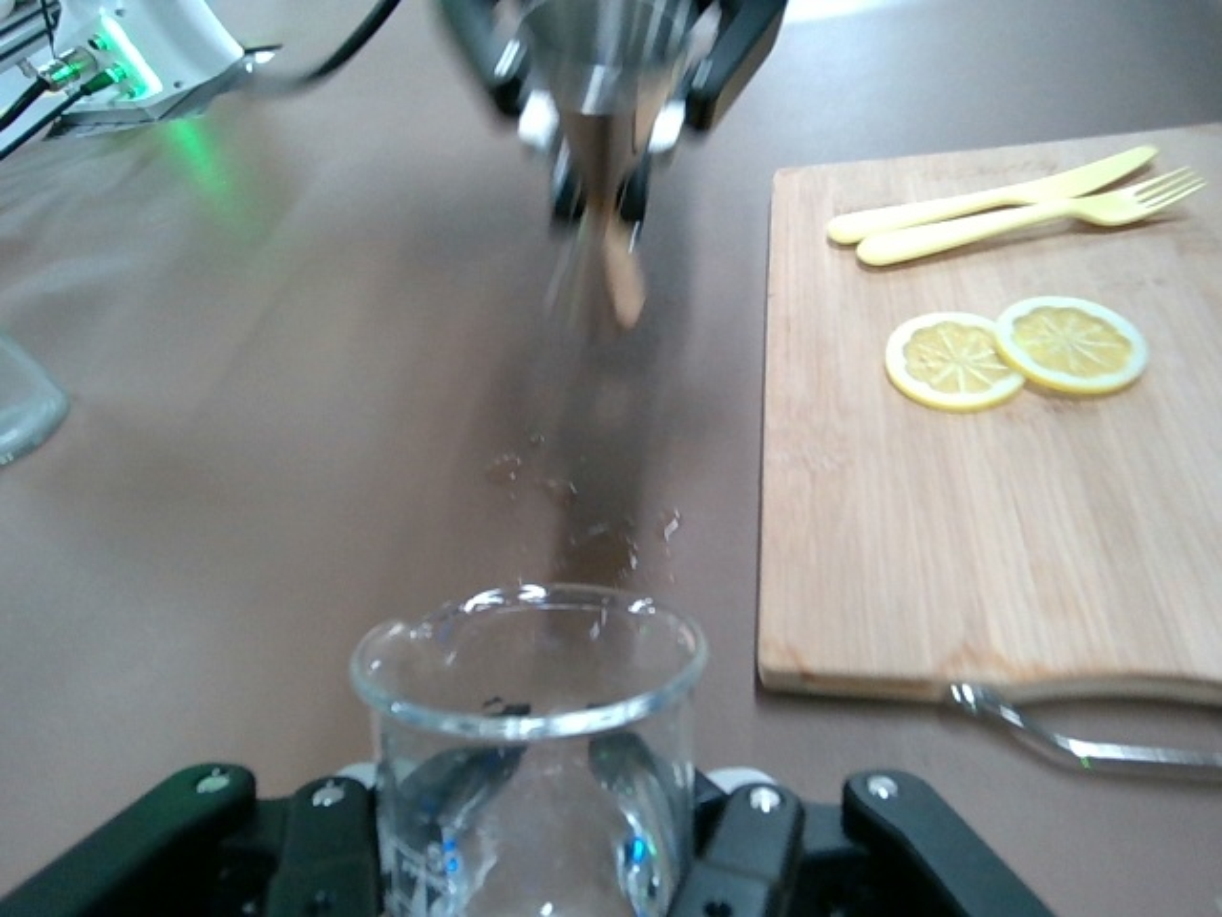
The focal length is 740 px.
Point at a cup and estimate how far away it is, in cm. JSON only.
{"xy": [583, 810], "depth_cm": 10.3}
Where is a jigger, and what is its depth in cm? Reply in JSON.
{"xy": [608, 56], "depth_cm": 18.9}
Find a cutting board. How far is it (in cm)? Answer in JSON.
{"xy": [1024, 545], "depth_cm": 25.8}
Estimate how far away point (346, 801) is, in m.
0.099
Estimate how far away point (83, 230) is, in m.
0.661
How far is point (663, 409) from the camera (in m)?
0.362
